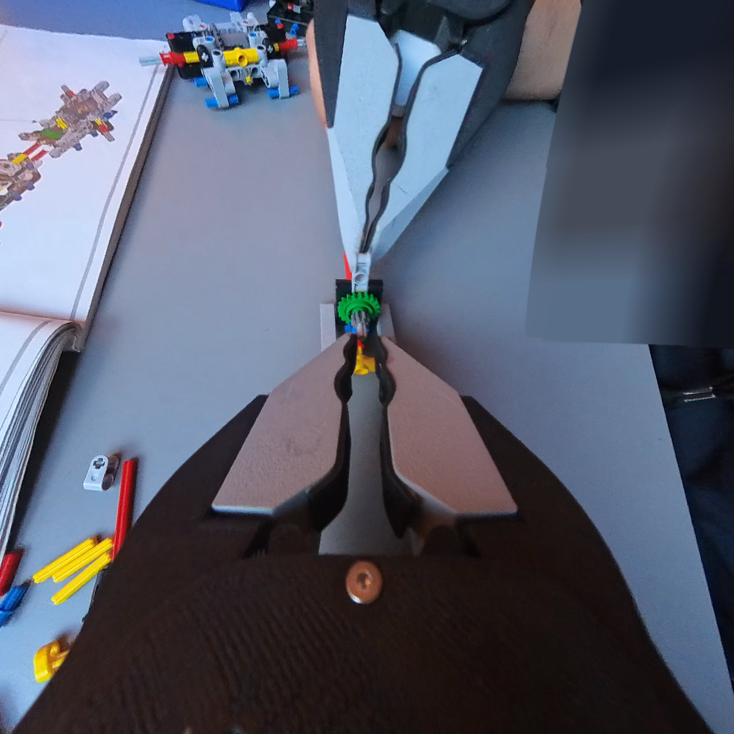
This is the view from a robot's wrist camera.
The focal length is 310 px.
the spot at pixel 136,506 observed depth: 14 cm.
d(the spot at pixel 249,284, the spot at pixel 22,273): 12 cm.
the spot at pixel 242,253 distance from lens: 19 cm.
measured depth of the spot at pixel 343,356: 11 cm.
